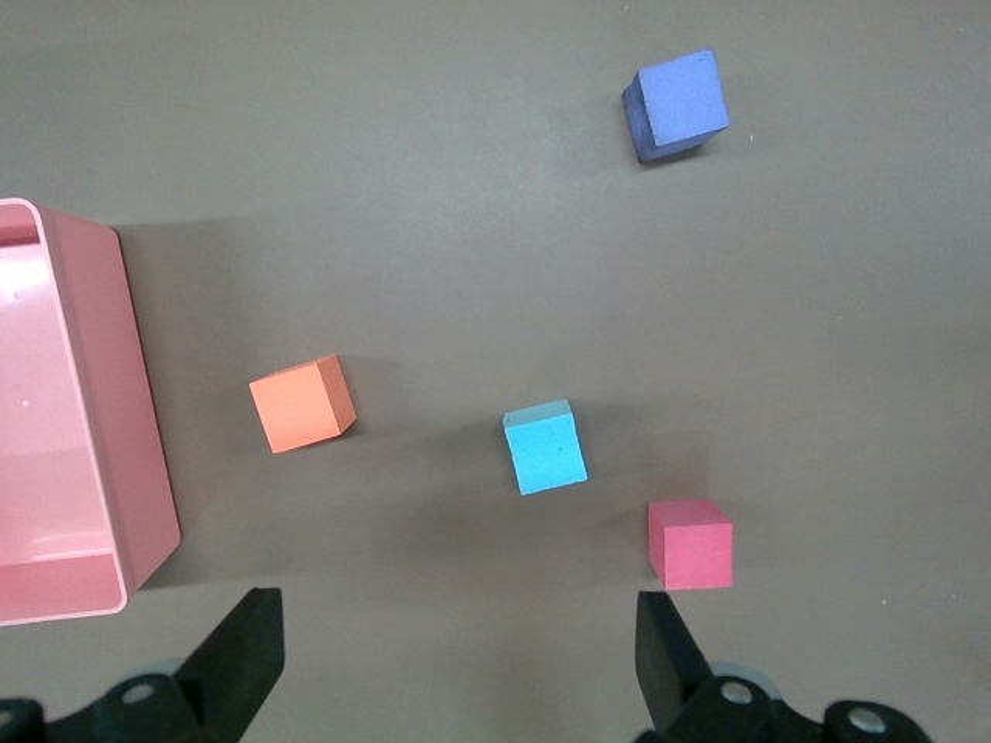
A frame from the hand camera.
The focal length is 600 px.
What lateral correction lines the TCP up with the orange cube?
left: 15.1 cm
How should the jaws travel relative to themselves to get to the block located at 672,99?
right: 14.1 cm, then up: 24.8 cm, then forward: 31.3 cm
Give the along-axis distance from the fingertip plane to the orange cube.
32.8 cm
Homework: in the wrist camera image, how far above or below the gripper axis is the orange cube?
up: 1.1 cm
